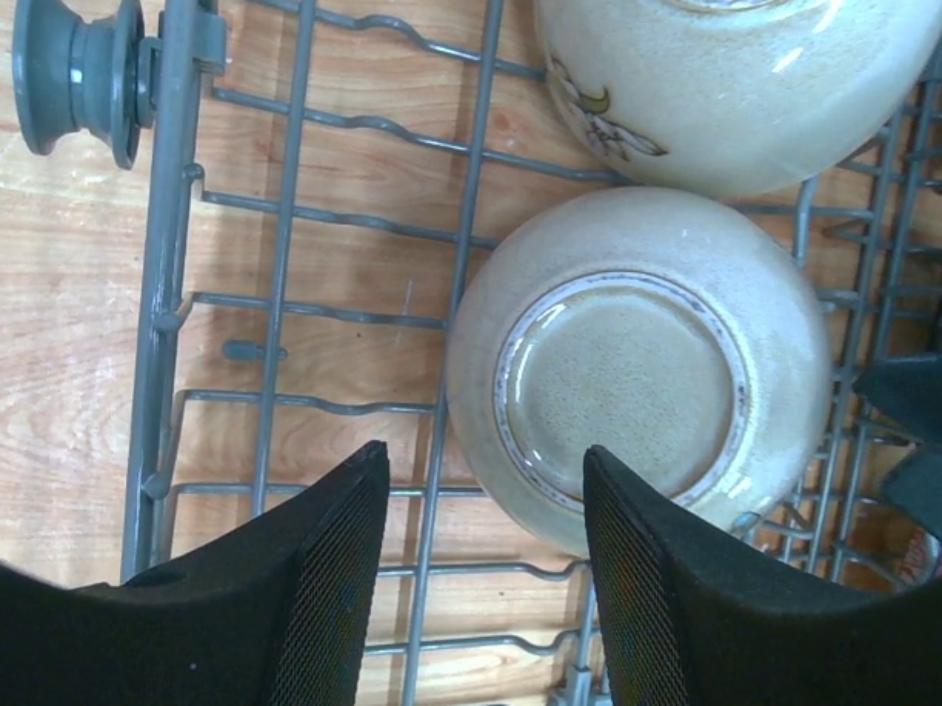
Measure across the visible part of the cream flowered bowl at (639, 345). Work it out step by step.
Physical size ~ 9.5 cm
Opposite edges: (449, 396), (825, 334)
Size in pixels = sqrt((825 - 449)**2 + (396 - 334)**2) = 381 px
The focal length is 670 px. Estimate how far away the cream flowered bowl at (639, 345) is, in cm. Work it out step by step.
Depth = focal length * physical size / size in pixels = 670 * 9.5 / 381 = 16.7 cm
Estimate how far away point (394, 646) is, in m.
0.238
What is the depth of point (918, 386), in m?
0.185
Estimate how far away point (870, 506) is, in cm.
31.5
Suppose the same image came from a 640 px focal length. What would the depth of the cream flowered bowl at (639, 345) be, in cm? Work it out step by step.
Depth = focal length * physical size / size in pixels = 640 * 9.5 / 381 = 16.0 cm
